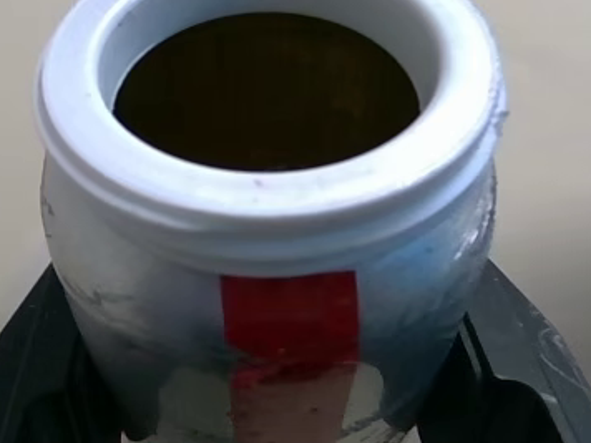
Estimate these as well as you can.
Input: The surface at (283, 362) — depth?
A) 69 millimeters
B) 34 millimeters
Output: A)
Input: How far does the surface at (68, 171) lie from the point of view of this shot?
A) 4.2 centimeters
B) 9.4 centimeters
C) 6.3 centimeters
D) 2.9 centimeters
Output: C)
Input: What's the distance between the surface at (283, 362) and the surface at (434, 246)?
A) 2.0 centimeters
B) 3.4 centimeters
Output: A)
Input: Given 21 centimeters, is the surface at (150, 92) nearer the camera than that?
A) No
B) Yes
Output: B)
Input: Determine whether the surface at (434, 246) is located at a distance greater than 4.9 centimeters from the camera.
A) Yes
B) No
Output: A)
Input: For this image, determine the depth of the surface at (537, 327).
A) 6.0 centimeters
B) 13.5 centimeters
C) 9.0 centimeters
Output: C)
